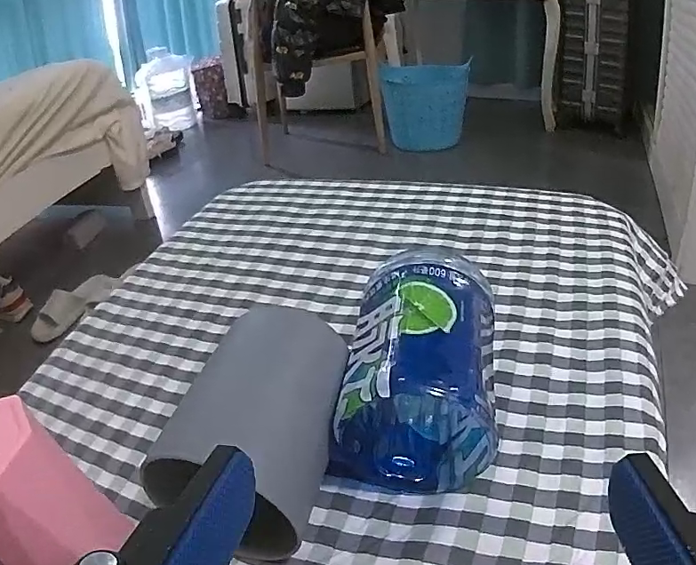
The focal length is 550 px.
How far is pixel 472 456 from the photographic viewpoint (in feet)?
0.696

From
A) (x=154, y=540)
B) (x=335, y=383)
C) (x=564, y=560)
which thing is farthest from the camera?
(x=335, y=383)

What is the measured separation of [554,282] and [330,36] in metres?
1.603

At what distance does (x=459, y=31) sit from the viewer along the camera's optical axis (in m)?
2.417

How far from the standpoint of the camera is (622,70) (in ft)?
6.156

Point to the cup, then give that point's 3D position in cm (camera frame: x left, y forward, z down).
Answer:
(17,495), at (11.0, 14.4, 6.5)

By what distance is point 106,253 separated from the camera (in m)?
1.644

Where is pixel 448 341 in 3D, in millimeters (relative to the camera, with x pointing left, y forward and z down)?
(-42, 226, 25)

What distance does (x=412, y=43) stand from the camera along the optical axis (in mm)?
2515

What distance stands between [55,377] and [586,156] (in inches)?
76.06

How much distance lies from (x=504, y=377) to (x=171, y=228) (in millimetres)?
1594

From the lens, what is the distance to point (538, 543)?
0.199 m

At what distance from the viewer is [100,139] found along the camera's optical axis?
5.006ft

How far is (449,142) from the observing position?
6.604 ft

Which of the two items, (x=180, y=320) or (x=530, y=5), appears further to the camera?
(x=530, y=5)

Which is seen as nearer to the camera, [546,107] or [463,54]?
[546,107]

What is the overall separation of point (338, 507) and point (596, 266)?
24.9 centimetres

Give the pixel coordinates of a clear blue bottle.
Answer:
(426, 370)

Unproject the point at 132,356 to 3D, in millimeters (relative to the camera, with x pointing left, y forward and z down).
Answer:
(148, 350, 48)
